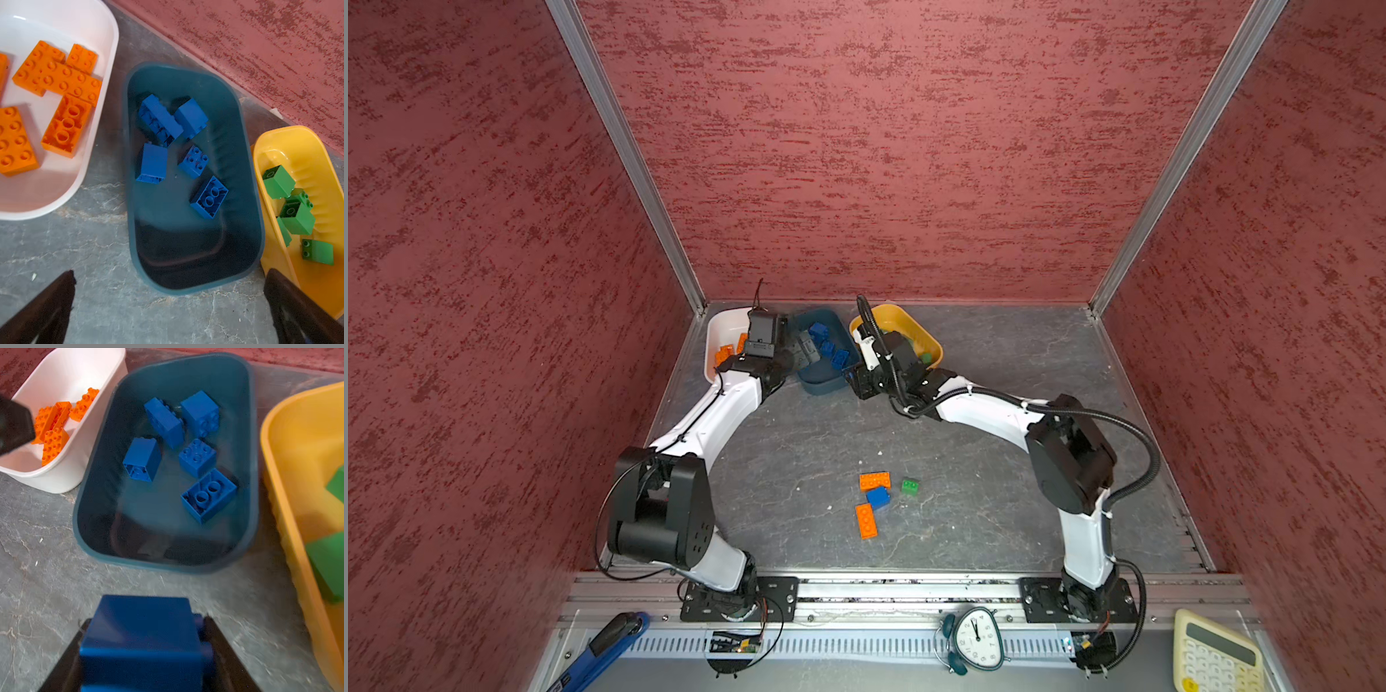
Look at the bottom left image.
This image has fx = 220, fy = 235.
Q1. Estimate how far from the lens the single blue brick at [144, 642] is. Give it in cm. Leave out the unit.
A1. 7.3

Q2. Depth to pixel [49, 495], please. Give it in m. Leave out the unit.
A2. 0.310

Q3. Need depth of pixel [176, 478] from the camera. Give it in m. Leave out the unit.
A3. 0.279

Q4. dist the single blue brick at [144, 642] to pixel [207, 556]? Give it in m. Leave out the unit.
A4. 0.167

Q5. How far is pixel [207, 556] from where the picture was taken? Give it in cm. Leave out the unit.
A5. 23.5

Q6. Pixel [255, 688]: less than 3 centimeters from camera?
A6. No

